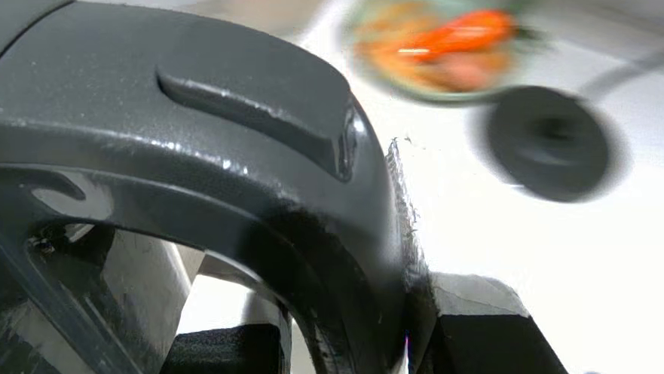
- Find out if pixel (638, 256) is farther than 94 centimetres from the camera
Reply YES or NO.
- NO
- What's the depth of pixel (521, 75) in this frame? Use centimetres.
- Roughly 58.3 centimetres
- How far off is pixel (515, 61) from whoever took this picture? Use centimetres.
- Roughly 58.9 centimetres
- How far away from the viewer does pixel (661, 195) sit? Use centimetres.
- Roughly 50.8 centimetres
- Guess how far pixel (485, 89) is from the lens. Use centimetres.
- Roughly 54.3 centimetres
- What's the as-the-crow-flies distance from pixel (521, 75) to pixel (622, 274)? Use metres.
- Roughly 0.247 metres
